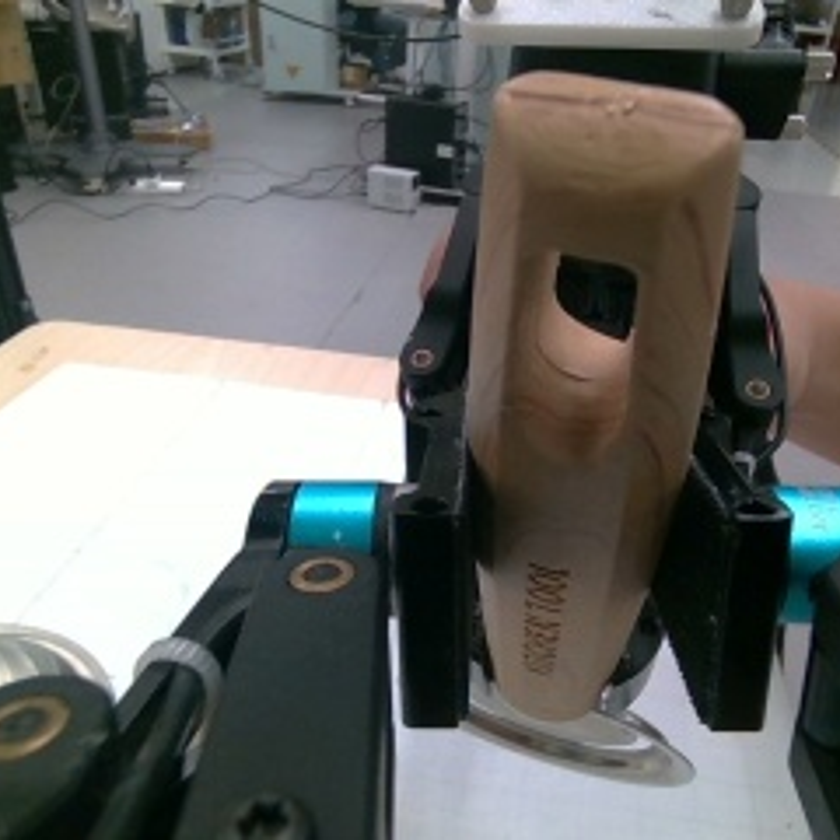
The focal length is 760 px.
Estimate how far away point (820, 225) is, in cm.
328.6
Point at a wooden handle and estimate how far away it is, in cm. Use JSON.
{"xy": [614, 159], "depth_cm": 7.0}
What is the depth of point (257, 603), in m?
0.07
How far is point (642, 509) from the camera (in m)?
0.09
